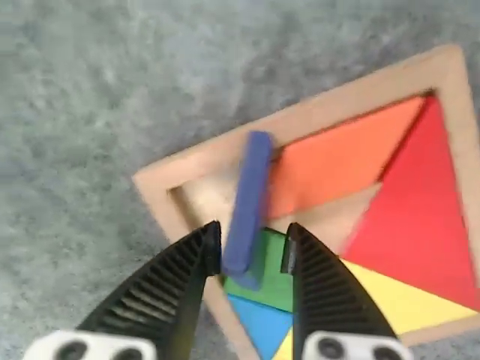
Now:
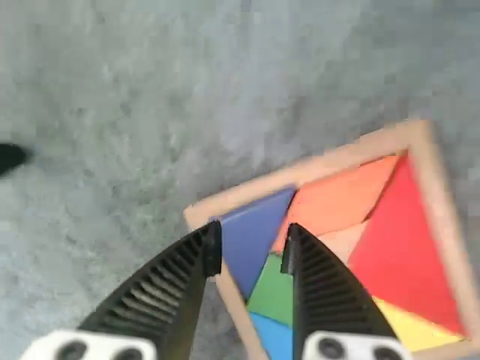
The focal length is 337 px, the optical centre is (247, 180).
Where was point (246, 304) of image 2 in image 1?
[223, 284]
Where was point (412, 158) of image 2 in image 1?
[439, 101]
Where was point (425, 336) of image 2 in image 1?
[430, 311]
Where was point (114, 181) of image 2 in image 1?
[31, 137]
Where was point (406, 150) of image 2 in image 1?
[433, 90]
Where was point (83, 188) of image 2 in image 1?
out of view
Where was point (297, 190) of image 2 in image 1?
[286, 147]
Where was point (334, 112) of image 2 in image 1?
[339, 36]
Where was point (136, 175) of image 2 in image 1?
[62, 128]
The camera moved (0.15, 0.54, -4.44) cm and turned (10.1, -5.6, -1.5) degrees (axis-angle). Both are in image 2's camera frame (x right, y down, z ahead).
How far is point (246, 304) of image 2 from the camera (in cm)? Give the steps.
Match in image 1: (223, 284)
Lens distortion: small
With the camera's turn undone = (223, 284) rotated by (-10.1, 5.6, 1.5) degrees = (252, 353)
Disparity in y = 353 - 304 = 49 px
Pixels from centre = 353 - 180 = 173 px
Depth = (focal length * move down - pixels from centre * move ahead) / disparity = (337 * 0.54 - 173 * (-4.44)) / 49 = (181.98 - (-768.12)) / 49 = 950.1 / 49 = 19.4 cm
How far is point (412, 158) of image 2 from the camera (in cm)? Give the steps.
Match in image 1: (439, 101)
Lens distortion: small
With the camera's turn undone = (439, 101) rotated by (-10.1, 5.6, 1.5) degrees = (481, 164)
Disparity in x = 481 - 412 = 69 px
Pixels from centre = 481 - 247 = 234 px
Depth = (focal length * move right - pixels from centre * move ahead) / disparity = (337 * 0.15 - 234 * (-4.44)) / 69 = (50.55 - (-1038.96)) / 69 = 1089.51 / 69 = 15.8 cm
